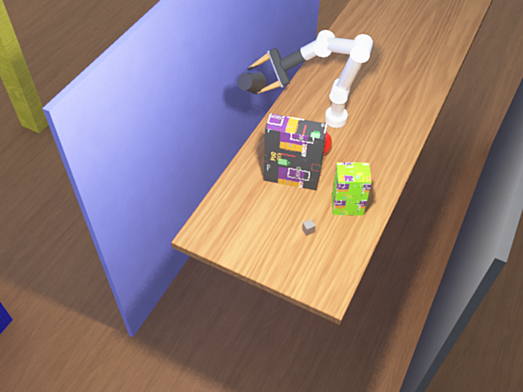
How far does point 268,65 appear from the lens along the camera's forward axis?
8.512ft

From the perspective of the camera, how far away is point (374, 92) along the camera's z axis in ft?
6.521

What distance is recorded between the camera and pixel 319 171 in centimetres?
165.2

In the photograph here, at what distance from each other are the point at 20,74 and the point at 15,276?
95.3 cm

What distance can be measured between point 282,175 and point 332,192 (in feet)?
0.498

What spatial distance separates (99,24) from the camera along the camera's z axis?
3637mm

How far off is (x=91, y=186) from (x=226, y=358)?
3.219 ft

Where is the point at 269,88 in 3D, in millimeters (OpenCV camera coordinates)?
(24, -337, 1843)

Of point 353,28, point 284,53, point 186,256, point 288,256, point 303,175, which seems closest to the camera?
point 288,256

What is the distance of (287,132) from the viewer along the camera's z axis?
5.123 ft

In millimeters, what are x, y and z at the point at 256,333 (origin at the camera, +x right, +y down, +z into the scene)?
(-21, 555, 2368)

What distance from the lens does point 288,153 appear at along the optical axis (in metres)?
1.621

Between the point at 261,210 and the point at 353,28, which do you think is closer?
the point at 261,210

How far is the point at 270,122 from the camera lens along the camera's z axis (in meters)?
1.583

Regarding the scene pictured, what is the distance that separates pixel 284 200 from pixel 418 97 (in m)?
0.640

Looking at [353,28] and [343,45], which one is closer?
[343,45]

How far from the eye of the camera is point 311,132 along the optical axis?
5.123ft

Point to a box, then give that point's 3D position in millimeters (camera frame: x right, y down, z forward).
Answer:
(350, 189), at (239, -19, 1571)
